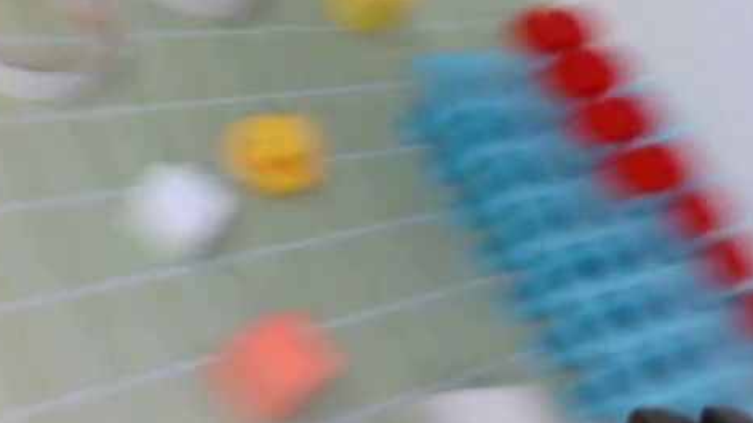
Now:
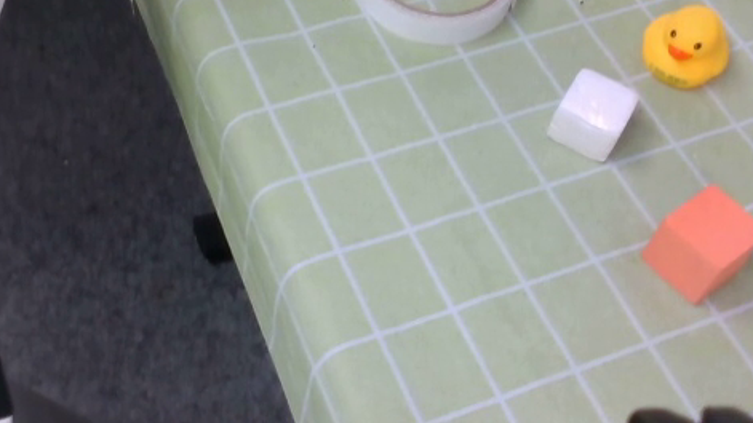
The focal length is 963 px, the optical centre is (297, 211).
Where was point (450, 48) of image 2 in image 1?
[19, 104]
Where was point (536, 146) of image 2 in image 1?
[105, 235]
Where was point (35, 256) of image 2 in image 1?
out of view
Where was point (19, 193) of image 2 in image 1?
out of view
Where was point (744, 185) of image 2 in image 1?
[311, 303]
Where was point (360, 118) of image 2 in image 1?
out of view
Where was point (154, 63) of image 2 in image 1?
out of view
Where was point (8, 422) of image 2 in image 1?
out of view
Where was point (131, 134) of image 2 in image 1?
out of view
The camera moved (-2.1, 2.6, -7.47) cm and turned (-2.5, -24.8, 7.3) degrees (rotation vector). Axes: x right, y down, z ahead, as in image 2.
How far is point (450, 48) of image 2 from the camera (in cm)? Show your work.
In image 1: (19, 104)
Lens distortion: small
With the camera's turn undone = (19, 104) rotated by (2.5, 24.8, -7.3) degrees = (429, 74)
Shift in y = 74 - 48 = 26 px
Pixels from centre = 74 - 211 = -137 px
Depth = (focal length * move down - pixels from centre * move ahead) / shift = (963 * 2.6 - (-137) * (-7.47)) / 26 = (2503.8 - 1023.39) / 26 = 1480.41 / 26 = 56.9 cm
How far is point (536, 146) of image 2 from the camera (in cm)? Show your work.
In image 1: (105, 235)
Lens distortion: small
With the camera's turn undone = (105, 235) rotated by (2.5, 24.8, -7.3) degrees = (529, 190)
Shift in y = 190 - 146 = 44 px
Pixels from centre = 190 - 211 = -21 px
Depth = (focal length * move down - pixels from centre * move ahead) / shift = (963 * 2.6 - (-21) * (-7.47)) / 44 = (2503.8 - 156.87) / 44 = 2346.93 / 44 = 53.3 cm
